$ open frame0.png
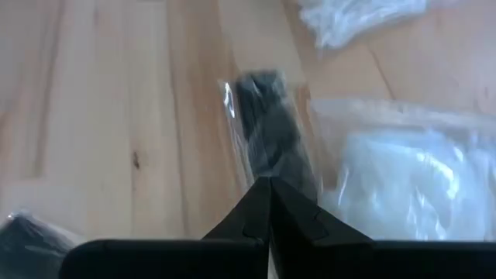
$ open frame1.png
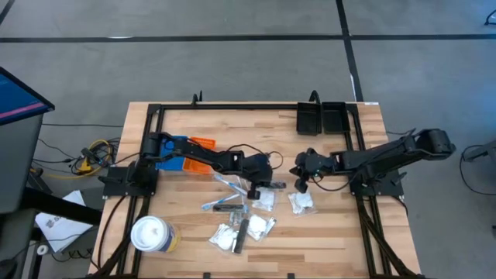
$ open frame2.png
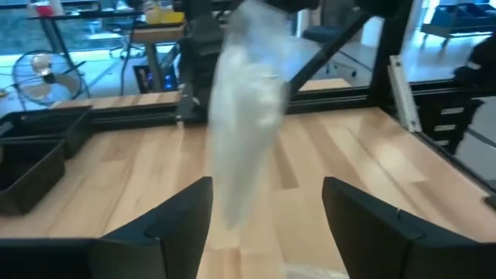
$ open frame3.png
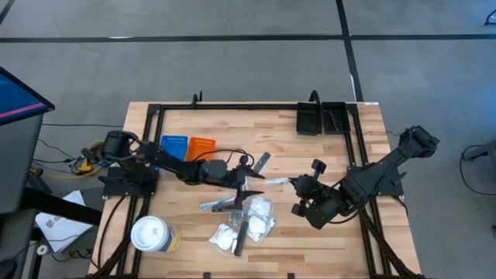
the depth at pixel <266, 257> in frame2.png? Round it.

26 cm

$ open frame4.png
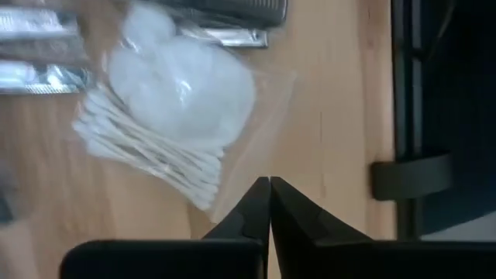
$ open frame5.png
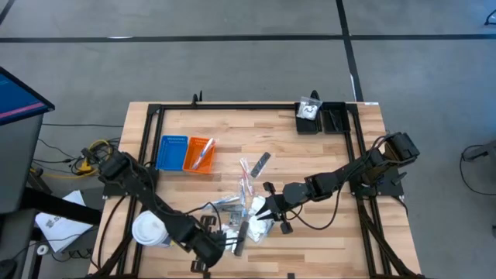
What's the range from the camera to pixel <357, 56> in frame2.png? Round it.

365 cm

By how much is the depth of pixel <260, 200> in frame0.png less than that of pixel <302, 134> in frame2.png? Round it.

38 cm

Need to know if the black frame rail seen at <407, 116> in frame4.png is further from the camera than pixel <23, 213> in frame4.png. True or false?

True

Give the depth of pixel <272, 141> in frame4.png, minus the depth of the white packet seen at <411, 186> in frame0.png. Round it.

4 cm

